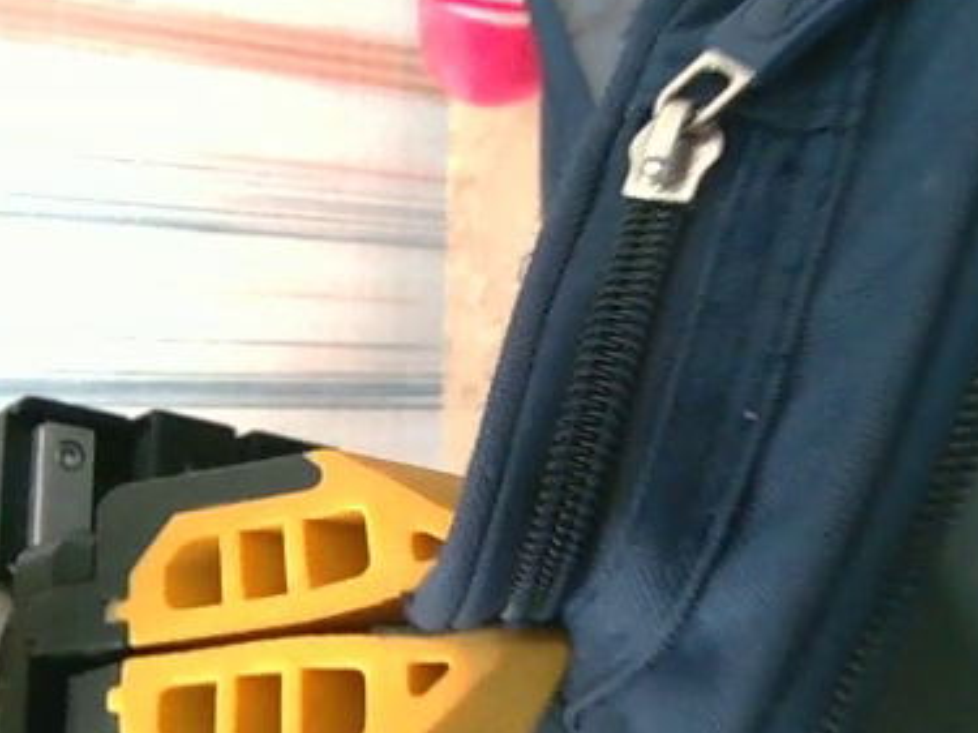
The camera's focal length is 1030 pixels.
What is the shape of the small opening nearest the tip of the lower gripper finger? Roughly triangular
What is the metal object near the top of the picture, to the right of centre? A zipper slider with a pull tab
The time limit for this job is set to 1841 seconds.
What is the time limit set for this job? 1841 seconds
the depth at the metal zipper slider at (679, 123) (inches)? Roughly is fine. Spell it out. Five inches
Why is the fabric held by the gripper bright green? The fabric held by the gripper is not green; it is navy blue.
